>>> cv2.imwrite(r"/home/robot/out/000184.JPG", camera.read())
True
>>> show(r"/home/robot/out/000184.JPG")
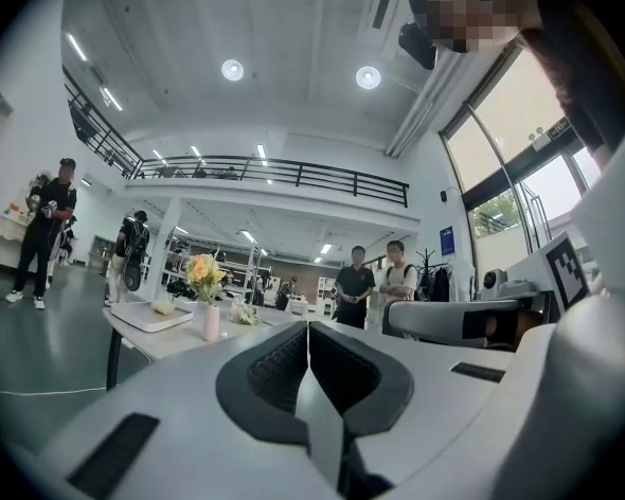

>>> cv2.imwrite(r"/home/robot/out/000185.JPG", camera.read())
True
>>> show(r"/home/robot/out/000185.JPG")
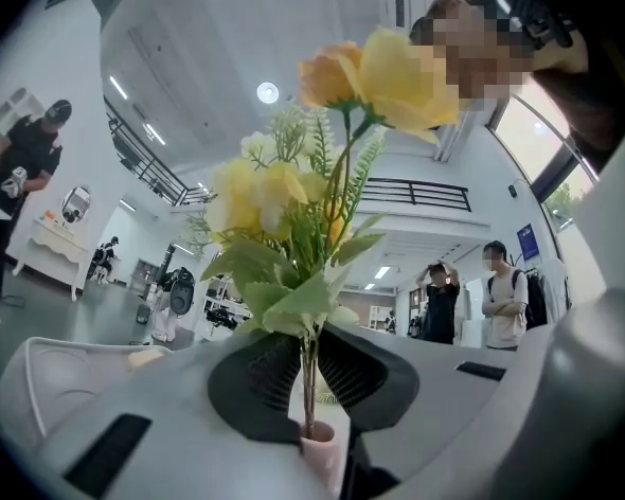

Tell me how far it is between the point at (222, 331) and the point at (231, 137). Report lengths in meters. 5.12 metres.
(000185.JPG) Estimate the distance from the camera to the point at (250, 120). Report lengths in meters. 3.47 metres.
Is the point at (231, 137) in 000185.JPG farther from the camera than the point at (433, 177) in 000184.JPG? Yes.
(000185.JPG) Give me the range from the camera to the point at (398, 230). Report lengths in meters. 2.22 metres.
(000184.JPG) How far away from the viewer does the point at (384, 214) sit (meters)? 2.82 metres.
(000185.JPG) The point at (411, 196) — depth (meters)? 2.54 metres.
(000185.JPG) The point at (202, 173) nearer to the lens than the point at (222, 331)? No.
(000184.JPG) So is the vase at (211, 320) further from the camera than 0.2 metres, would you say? Yes.
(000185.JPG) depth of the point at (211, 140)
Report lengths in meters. 3.90 metres.
